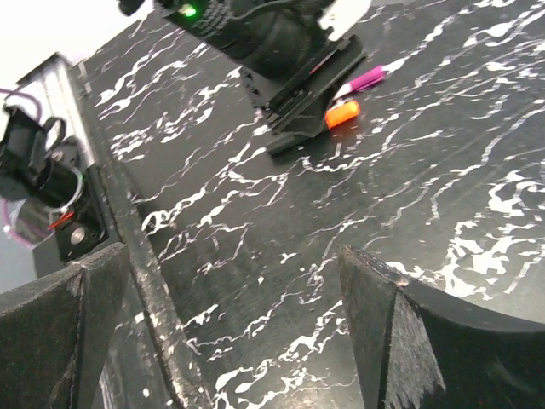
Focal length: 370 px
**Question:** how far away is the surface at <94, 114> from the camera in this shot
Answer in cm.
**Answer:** Somewhere near 55.0 cm.

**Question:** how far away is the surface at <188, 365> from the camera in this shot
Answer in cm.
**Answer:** Somewhere near 35.5 cm.

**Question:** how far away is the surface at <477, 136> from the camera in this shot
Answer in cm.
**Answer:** Somewhere near 36.2 cm.

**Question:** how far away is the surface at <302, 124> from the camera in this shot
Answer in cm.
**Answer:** Somewhere near 36.3 cm.

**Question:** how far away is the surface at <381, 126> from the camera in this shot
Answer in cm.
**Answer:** Somewhere near 39.6 cm.

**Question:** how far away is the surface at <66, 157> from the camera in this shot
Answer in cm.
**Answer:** Somewhere near 52.5 cm.

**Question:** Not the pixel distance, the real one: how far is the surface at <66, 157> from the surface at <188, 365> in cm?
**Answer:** The distance is about 36.0 cm.

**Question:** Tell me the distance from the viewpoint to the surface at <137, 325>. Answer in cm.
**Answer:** 38.9 cm from the camera.

